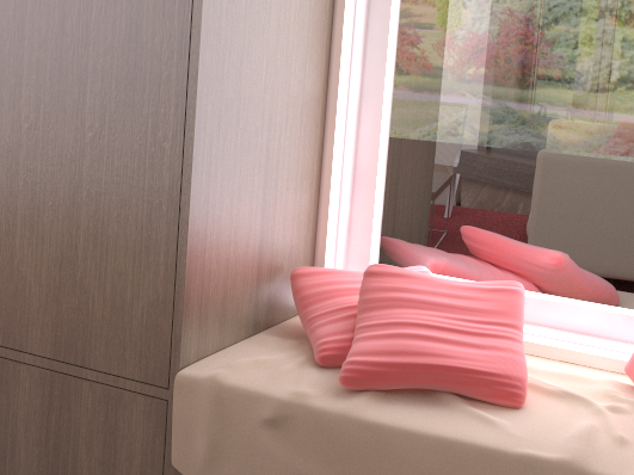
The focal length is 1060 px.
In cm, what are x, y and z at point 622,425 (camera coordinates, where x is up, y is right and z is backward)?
(-37, 60, -208)

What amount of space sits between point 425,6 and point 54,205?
1.03m

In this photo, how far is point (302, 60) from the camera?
2.51 meters

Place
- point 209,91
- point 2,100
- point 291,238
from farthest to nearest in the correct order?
point 291,238 > point 2,100 > point 209,91

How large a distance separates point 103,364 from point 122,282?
0.63ft

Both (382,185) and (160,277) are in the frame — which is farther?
(382,185)

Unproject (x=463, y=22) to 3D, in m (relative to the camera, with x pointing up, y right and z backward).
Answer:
(0.54, 0.37, -2.60)

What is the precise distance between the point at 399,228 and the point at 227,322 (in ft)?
1.94

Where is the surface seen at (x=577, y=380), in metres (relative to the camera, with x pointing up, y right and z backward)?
(-0.31, 0.57, -2.34)

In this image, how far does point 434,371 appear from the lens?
214 cm

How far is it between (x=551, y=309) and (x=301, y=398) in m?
0.77

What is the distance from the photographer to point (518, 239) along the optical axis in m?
2.62

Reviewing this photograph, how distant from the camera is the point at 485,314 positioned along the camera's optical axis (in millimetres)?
2307

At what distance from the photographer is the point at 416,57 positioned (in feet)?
8.75

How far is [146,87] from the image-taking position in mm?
2180

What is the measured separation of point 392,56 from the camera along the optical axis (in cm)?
270

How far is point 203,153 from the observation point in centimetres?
219

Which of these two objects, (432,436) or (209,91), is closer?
(432,436)

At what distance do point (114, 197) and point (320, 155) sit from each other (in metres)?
0.62

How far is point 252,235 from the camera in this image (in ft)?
7.98

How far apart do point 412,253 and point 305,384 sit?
0.68 m

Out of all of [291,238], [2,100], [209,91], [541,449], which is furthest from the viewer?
[291,238]

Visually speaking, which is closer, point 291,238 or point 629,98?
point 629,98
